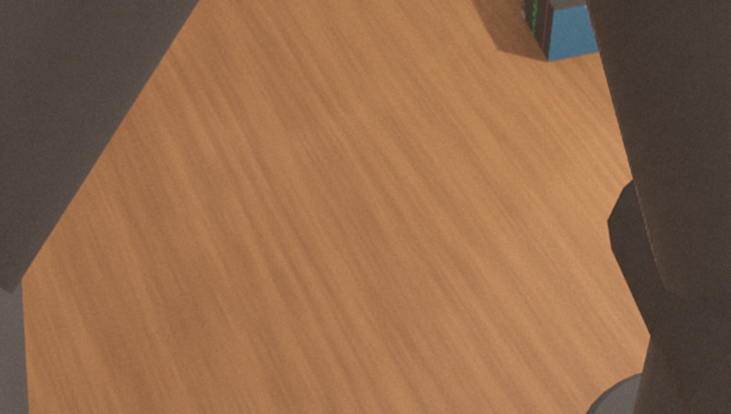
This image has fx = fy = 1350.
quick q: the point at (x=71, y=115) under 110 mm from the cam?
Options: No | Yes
No
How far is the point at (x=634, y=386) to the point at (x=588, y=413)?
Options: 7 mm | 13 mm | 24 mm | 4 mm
24 mm
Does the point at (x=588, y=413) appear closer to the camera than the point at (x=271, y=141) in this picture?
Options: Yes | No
Yes
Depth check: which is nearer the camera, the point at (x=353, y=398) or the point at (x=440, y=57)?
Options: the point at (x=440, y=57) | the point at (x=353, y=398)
the point at (x=353, y=398)
